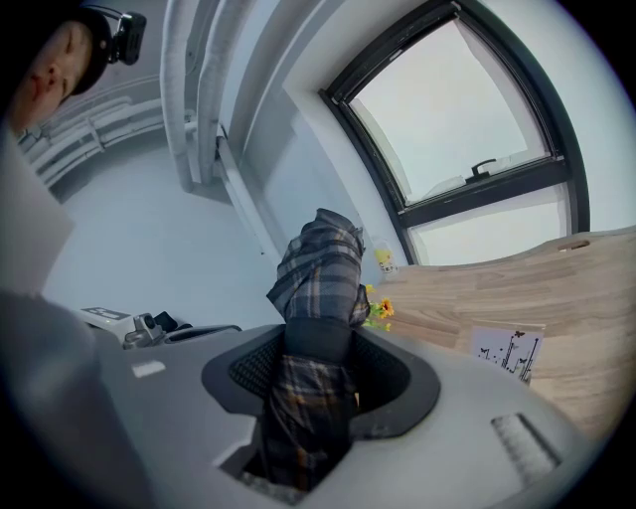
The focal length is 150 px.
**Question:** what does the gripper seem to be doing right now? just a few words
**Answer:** holding a folded plaid item

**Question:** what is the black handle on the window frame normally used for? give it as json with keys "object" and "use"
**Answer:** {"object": "window handle", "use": "opening and closing the window"}

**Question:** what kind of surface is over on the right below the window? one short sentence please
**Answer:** it's a light wood-grain tabletop.

**Question:** Tell me which of the spot at [187, 274] and the spot at [249, 358] is more distant from the lens.
**Answer:** the spot at [187, 274]

